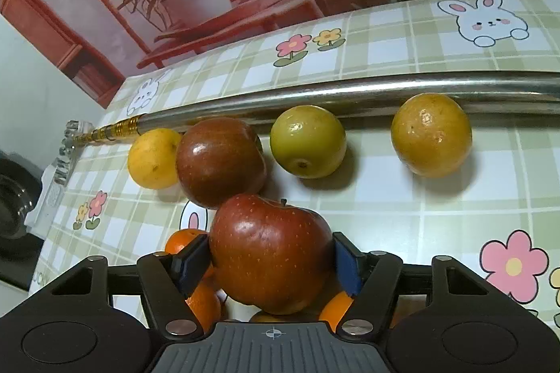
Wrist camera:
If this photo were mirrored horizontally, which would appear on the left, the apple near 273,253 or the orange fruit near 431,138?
the orange fruit
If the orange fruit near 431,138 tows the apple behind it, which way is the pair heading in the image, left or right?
right
